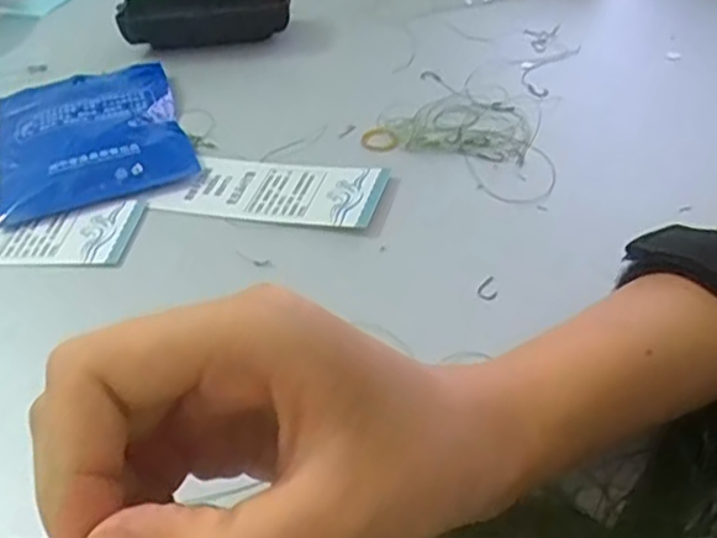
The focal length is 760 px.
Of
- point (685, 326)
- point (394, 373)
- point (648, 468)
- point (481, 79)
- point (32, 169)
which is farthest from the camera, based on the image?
point (481, 79)

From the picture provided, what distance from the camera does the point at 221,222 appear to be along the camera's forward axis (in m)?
0.347

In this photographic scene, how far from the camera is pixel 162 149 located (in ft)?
1.249

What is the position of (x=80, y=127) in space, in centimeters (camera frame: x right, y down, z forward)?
(-14.8, -7.5, 39.8)

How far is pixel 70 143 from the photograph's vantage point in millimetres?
384

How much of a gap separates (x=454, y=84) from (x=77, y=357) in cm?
32.1

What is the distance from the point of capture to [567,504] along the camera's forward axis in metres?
0.227

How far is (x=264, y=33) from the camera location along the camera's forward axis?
48.1 centimetres

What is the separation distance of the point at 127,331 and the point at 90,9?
47.8 cm

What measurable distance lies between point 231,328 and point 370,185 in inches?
8.16

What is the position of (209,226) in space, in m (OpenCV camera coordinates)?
(-0.069, -0.020, 0.346)

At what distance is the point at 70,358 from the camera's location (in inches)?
5.86

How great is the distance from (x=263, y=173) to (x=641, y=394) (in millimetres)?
222

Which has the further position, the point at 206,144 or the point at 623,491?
the point at 206,144

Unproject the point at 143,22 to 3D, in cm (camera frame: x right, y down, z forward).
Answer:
(-14.3, -16.4, 50.0)

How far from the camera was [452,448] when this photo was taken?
169 mm

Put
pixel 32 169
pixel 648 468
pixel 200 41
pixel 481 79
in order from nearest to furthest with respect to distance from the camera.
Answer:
1. pixel 648 468
2. pixel 32 169
3. pixel 481 79
4. pixel 200 41

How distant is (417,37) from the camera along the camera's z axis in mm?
482

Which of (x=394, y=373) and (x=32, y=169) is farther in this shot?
(x=32, y=169)

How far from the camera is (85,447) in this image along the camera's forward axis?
5.61 inches

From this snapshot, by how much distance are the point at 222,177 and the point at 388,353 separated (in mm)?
224

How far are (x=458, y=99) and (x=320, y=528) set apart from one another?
30.6cm

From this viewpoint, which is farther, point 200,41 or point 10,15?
point 10,15
